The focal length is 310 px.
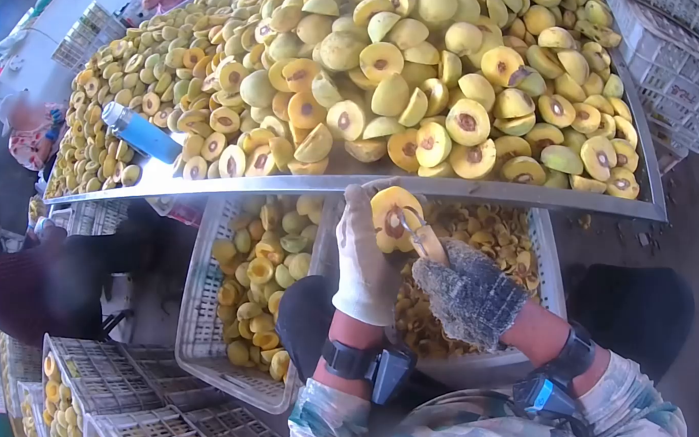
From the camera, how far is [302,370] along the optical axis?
402 mm

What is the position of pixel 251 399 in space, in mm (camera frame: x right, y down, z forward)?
(-213, 373, 556)

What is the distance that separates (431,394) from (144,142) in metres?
0.76

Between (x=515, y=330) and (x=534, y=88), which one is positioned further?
(x=534, y=88)

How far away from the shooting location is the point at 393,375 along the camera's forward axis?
0.28 metres

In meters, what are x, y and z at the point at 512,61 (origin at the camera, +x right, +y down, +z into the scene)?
(0.226, -0.232, 0.362)

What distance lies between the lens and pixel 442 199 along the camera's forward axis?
0.72m

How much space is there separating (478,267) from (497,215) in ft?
1.44

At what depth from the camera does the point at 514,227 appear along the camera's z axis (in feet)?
1.98

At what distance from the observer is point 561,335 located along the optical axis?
214mm

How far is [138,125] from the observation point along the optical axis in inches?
22.37

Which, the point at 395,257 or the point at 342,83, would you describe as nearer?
the point at 395,257

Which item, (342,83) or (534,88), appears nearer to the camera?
(534,88)

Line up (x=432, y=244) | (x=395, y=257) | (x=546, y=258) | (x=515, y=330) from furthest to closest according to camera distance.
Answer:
(x=546, y=258), (x=395, y=257), (x=432, y=244), (x=515, y=330)

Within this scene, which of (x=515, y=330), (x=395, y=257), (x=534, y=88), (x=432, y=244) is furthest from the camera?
(x=534, y=88)

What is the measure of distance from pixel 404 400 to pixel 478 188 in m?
0.31

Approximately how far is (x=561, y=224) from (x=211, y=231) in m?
0.94

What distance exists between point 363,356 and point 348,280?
0.08 m

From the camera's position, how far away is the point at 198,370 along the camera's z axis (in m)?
0.63

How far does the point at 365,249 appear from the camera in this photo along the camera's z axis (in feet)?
0.93

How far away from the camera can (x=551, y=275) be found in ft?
1.60

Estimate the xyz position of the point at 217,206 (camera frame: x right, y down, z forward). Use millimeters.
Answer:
(-351, -37, 783)

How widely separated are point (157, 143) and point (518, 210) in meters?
0.84
